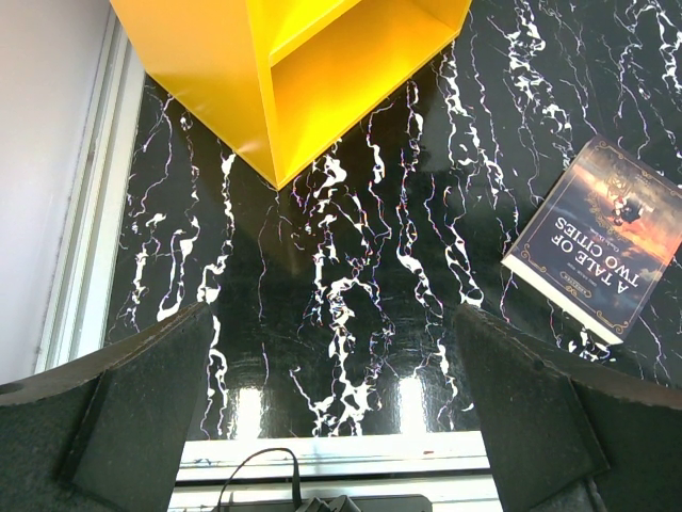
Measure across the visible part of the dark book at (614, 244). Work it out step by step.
True size ≈ 14.9 cm
Edges: (546, 196), (660, 277)
Size in pixels = √((660 − 546)² + (277 − 196)²) = 140 px
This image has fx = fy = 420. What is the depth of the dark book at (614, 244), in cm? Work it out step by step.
Depth = focal length × true size / size in pixels = 420 × 14.9 / 140 = 44.7 cm
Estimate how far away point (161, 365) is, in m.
0.104
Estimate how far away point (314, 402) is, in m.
0.406
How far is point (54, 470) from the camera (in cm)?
6.6
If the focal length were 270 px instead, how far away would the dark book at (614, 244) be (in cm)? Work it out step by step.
Depth = focal length × true size / size in pixels = 270 × 14.9 / 140 = 28.7 cm
